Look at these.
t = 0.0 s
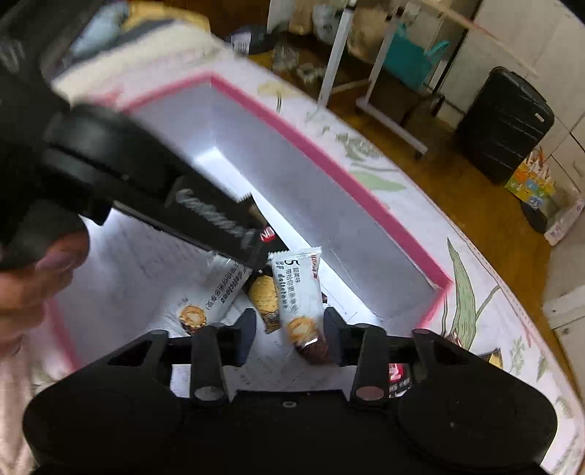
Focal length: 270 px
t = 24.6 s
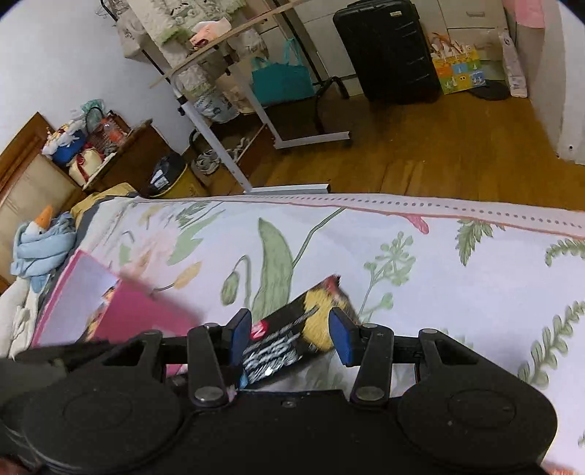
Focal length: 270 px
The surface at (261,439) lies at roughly 1.7 inches from the camera.
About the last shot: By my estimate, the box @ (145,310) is 9.1 inches from the camera.
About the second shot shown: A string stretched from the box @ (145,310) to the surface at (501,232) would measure 13.3 inches.
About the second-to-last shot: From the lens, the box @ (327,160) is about 7.4 inches away.
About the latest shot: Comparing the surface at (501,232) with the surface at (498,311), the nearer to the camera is the surface at (498,311).
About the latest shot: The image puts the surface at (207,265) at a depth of 13.6 inches.
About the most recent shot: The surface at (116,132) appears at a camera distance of 41.9 inches.
